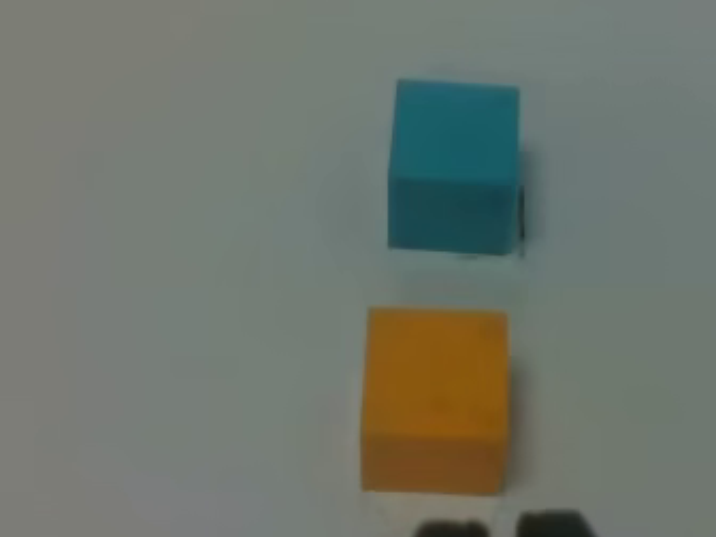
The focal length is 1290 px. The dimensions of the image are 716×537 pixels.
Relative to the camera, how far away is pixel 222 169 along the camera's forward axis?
1.481ft

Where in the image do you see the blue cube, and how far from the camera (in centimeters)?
(457, 165), 40.3 centimeters

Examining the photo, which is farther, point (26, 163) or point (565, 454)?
point (26, 163)

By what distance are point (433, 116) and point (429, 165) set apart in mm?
21

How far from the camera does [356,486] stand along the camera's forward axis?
1.252 ft

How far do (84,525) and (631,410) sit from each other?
0.165 m

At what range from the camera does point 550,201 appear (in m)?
0.441

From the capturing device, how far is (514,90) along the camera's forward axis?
0.422 metres

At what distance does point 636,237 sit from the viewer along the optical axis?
43.2 cm

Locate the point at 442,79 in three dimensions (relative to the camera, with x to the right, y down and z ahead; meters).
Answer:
(0.031, -0.069, 0.475)

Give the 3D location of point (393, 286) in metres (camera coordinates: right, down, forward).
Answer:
(0.011, 0.006, 0.423)

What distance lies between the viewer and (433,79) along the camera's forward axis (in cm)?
47.5

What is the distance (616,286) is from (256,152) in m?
0.133

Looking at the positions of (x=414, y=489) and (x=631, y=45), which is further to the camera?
(x=631, y=45)

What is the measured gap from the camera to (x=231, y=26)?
49.0 centimetres

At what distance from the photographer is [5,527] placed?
1.237 ft

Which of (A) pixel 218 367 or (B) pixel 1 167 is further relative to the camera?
(B) pixel 1 167

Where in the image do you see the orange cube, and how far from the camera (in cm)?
(437, 397), 35.6 cm

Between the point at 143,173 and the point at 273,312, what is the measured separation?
0.073 metres
